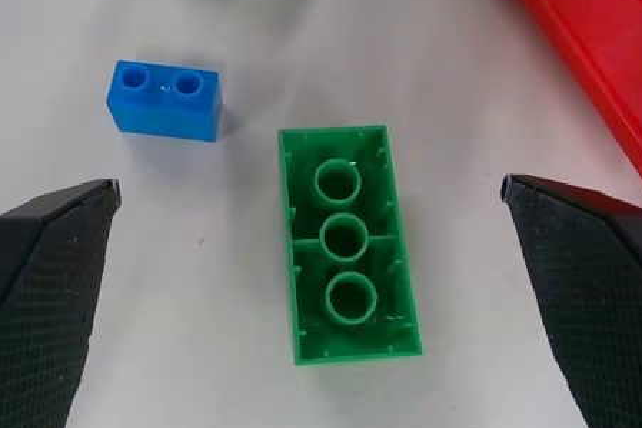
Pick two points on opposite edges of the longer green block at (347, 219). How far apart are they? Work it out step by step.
Real size ~ 6.6 cm
Endpoints: (340, 129), (358, 360)
Size in the image = sqrt((358 - 340)**2 + (360 - 129)**2) = 232 px
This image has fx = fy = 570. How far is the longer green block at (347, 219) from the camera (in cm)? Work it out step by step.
Depth = focal length * real size / size in the image = 570 * 6.6 / 232 = 16.2 cm
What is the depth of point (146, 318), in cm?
16.4
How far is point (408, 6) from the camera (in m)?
0.21
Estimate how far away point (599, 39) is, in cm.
17.1
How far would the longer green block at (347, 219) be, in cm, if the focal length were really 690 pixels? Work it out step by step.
Depth = focal length * real size / size in the image = 690 * 6.6 / 232 = 19.6 cm
